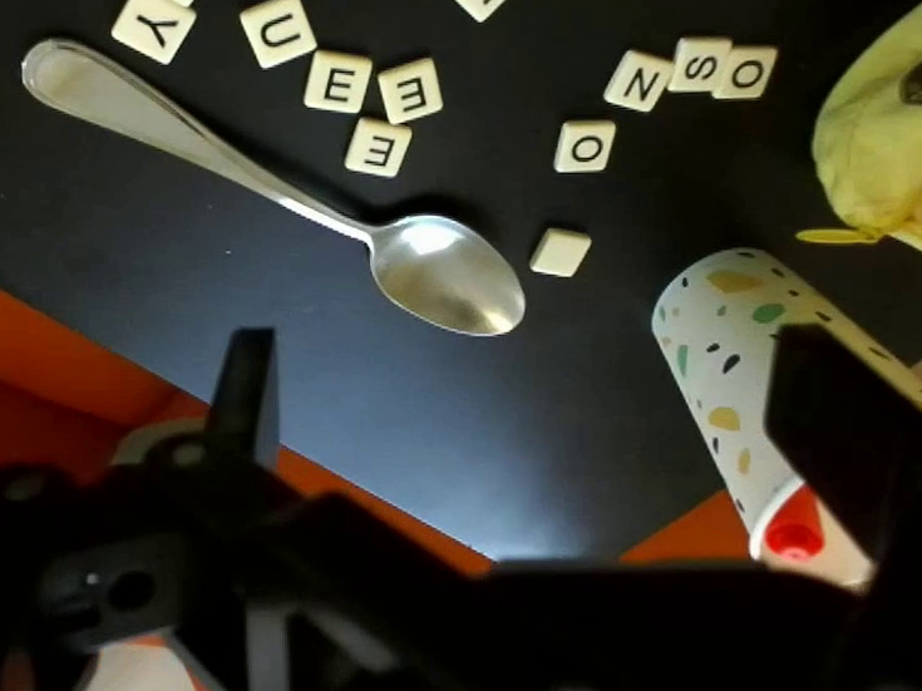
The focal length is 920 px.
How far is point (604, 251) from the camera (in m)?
0.367
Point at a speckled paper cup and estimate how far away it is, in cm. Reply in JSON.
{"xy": [736, 294], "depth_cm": 35.3}
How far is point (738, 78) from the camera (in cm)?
32.6
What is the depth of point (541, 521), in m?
0.476
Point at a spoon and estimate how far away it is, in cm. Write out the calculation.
Pixel: (442, 272)
Edge pixels: (22, 62), (524, 312)
Size in the image = √((524 - 22)² + (312 - 62)²) = 561 px
True size ≈ 20.1 cm
Distance = focal length · true size / size in the image = 920 · 20.1 / 561 = 33.0 cm
